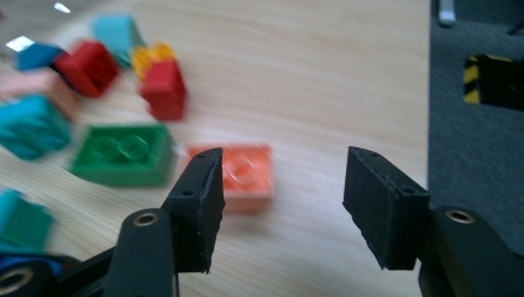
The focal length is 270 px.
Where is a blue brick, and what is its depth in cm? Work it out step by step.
Position in the image: (35, 128)
Endpoints: (21, 99), (43, 155)
Size in pixels = √((43 − 21)² + (155 − 99)²) = 60 px
True size ≈ 3.7 cm
Distance = focal length × true size ÷ size in pixels = 270 × 3.7 ÷ 60 = 16.6 cm
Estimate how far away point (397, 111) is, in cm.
19.0
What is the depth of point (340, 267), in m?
0.130
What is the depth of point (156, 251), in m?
0.054
